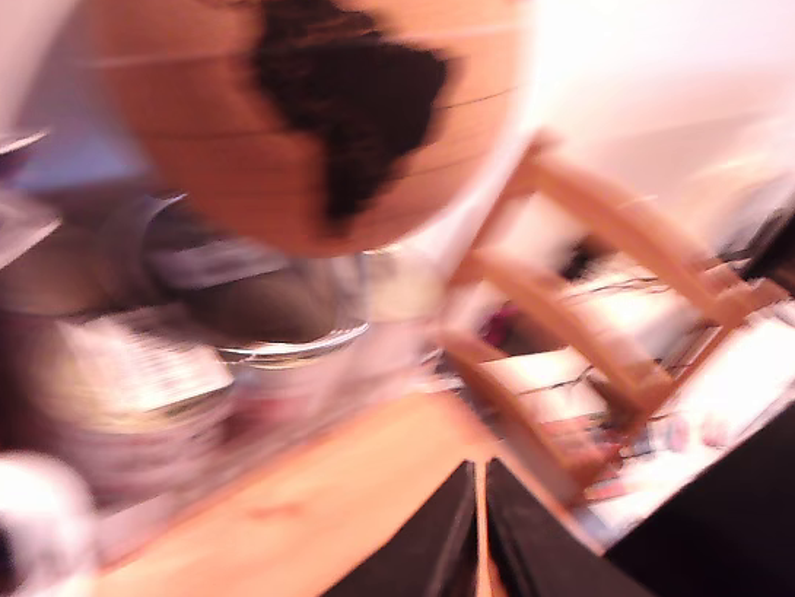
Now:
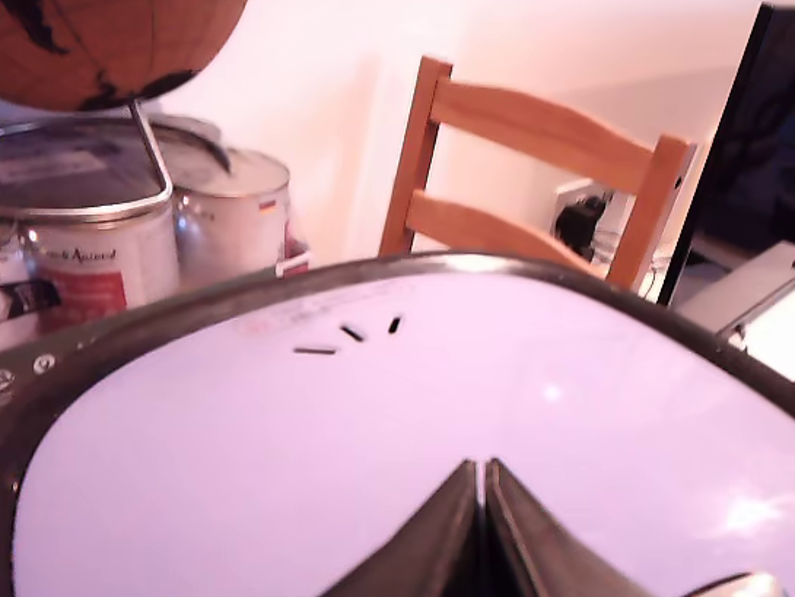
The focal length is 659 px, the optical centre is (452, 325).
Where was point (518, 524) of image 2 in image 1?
on the gripper
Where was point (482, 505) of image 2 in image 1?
on the gripper
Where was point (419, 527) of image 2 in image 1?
on the gripper
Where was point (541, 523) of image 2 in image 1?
on the gripper
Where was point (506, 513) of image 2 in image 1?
on the gripper
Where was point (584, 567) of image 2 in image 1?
on the gripper
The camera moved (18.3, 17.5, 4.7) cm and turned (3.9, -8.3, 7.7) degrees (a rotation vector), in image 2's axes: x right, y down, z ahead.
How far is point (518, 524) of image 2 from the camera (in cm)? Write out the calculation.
Match in image 1: it moves with the camera, so can't triangulate
Depth ~ 10.1 cm
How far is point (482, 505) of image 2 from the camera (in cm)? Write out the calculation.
Match in image 1: it moves with the camera, so can't triangulate
Depth ~ 11.5 cm
